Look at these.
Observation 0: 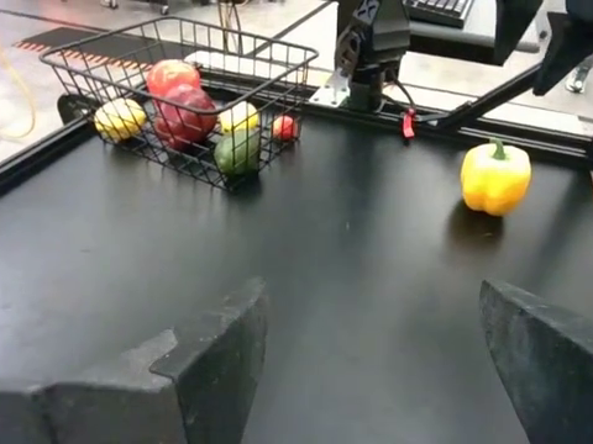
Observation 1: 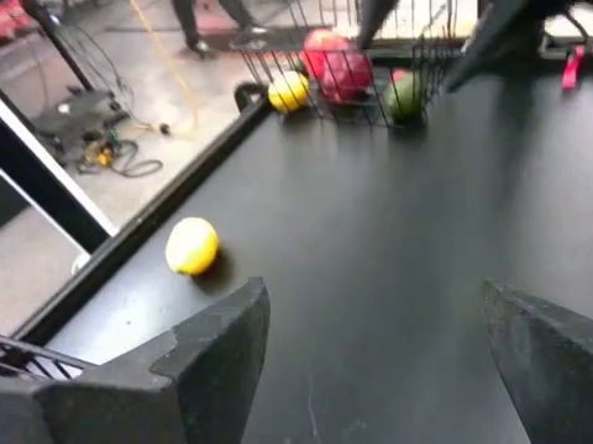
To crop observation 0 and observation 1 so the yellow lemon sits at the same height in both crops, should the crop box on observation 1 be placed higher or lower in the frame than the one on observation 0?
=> lower
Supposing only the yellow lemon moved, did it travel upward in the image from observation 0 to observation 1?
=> no
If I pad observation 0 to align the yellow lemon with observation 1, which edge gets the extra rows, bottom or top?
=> top
